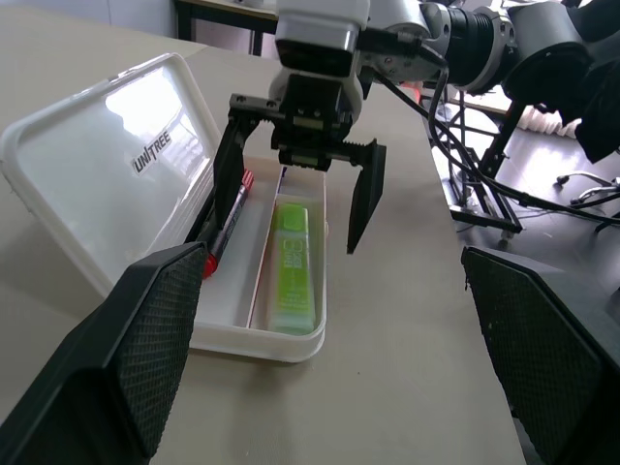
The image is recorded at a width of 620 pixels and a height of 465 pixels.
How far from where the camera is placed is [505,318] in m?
0.081

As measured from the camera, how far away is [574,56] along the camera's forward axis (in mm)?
301

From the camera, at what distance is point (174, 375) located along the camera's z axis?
79mm

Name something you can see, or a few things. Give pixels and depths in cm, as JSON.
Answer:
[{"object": "chunky lime-green marker", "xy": [292, 263], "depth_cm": 22.9}, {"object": "tray", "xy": [290, 335], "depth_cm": 17.8}]

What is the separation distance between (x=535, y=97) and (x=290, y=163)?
0.776 feet

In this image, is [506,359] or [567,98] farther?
[567,98]

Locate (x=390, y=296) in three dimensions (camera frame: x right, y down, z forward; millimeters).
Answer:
(48, 37, 226)

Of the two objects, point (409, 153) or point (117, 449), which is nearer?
point (117, 449)

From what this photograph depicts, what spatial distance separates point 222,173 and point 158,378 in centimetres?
16.7

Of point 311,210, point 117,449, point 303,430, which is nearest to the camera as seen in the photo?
point 117,449

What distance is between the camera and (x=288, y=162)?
25.6 centimetres

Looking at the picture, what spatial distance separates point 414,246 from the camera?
277 millimetres

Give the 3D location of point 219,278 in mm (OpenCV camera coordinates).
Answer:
(-53, 26, 222)

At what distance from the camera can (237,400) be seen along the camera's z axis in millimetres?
160

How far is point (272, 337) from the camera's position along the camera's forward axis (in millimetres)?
175

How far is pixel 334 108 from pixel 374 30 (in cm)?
4.8

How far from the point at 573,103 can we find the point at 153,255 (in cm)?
38.7

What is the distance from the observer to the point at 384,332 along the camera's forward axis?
20.3 centimetres
